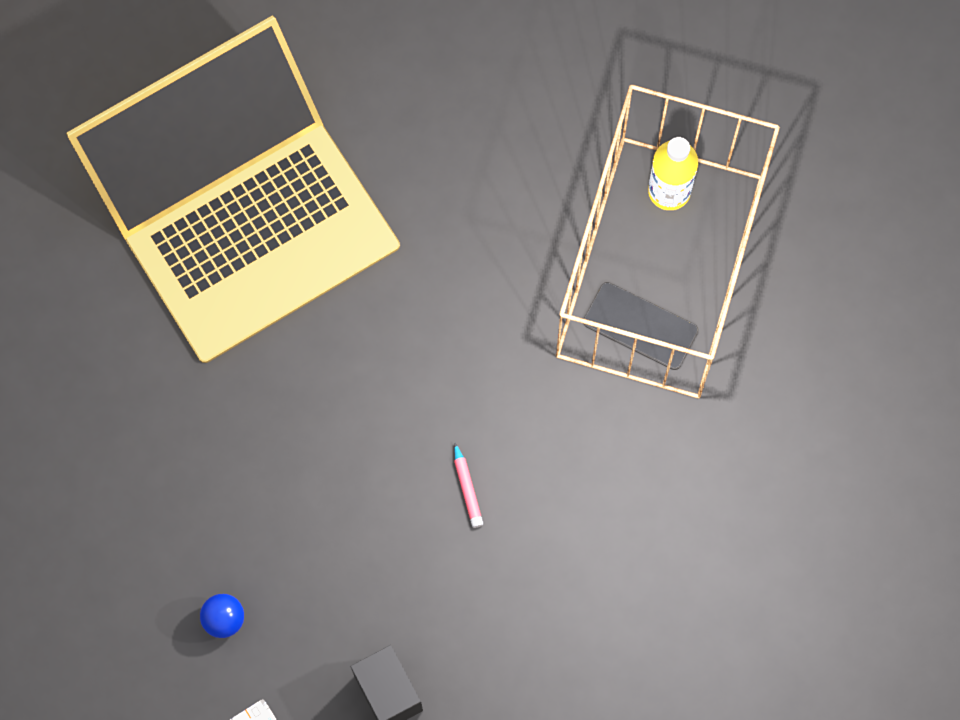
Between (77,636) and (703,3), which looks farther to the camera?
(703,3)

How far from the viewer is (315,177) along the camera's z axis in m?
3.272

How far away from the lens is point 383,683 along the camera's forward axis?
2.988m

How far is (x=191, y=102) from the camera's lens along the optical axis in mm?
3169

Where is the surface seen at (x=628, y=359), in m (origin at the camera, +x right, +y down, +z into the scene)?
(0.208, -0.001, 3.208)

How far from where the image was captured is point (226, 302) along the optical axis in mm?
3220

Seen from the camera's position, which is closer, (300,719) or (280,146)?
(300,719)

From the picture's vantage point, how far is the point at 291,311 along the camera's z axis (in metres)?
3.220

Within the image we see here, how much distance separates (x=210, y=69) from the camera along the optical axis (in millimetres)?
3153

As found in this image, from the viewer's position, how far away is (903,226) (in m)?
3.261

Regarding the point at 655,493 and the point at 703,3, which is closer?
the point at 655,493

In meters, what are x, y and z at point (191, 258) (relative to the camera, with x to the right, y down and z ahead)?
(-0.408, -0.144, 3.238)

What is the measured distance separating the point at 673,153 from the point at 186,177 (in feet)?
2.262

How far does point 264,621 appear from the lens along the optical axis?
3.106 m

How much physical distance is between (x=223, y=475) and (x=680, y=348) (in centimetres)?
66.2

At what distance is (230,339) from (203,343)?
0.038m

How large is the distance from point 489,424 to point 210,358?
1.316 ft
